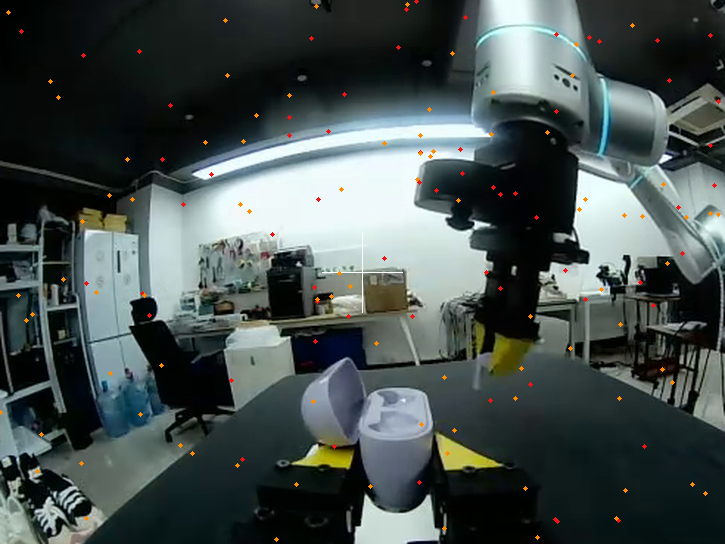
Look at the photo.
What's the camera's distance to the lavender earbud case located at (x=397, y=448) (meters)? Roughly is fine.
about 0.10 metres
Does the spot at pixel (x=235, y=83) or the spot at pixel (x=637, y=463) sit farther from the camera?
the spot at pixel (x=235, y=83)
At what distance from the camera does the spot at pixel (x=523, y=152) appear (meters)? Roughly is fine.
about 0.17 metres
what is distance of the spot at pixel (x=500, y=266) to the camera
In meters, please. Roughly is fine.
about 0.23 metres
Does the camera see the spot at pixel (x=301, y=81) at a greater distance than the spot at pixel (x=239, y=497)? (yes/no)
yes
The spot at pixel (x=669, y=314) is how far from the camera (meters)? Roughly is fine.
about 2.04 metres
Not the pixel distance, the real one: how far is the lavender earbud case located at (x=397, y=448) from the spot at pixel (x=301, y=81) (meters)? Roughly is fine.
about 3.43 metres
